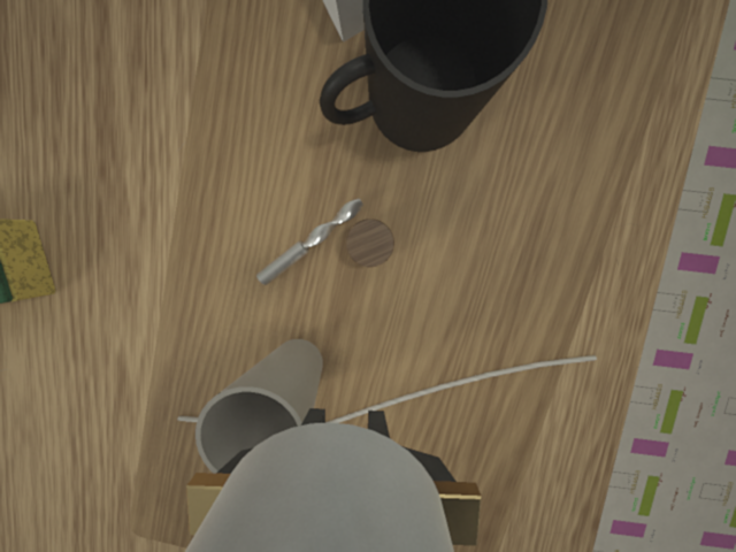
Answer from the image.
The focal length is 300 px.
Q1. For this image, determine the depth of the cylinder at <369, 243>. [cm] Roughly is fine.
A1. Estimated at 23 centimeters.

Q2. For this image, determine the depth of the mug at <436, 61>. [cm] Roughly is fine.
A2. Estimated at 24 centimeters.

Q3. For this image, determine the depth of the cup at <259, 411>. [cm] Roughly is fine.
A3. Estimated at 23 centimeters.

